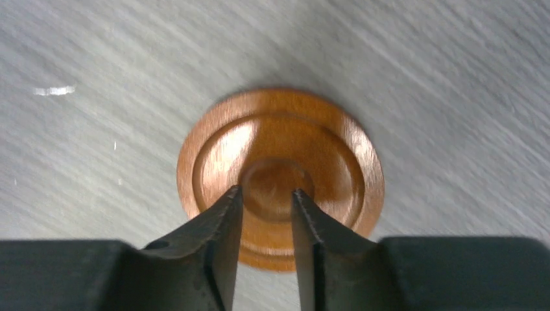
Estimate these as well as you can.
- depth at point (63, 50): 14.2 cm
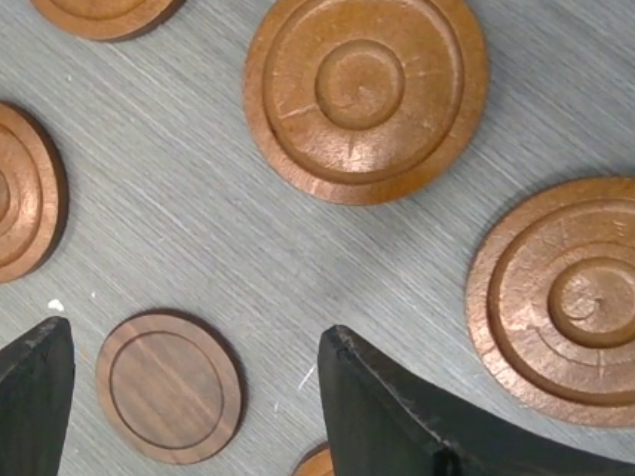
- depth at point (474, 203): 31.0 cm
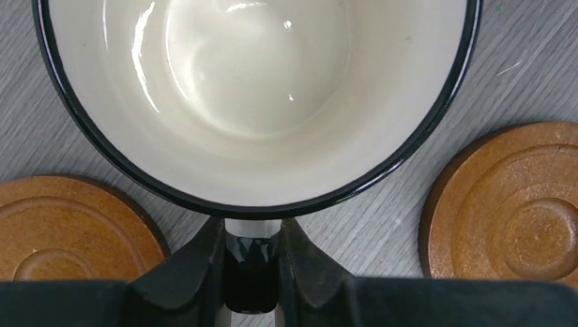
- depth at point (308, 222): 19.4 cm
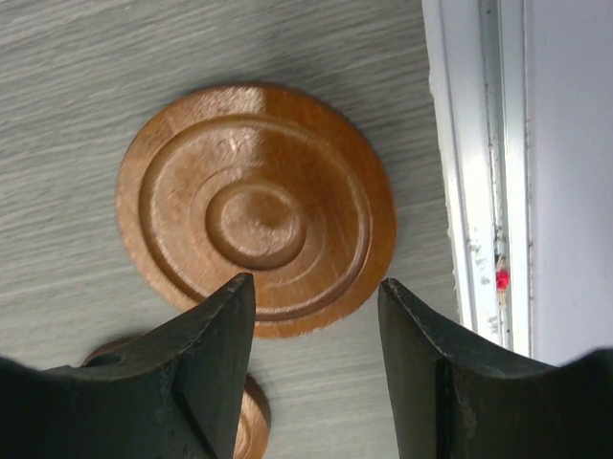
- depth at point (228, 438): 10.7 cm
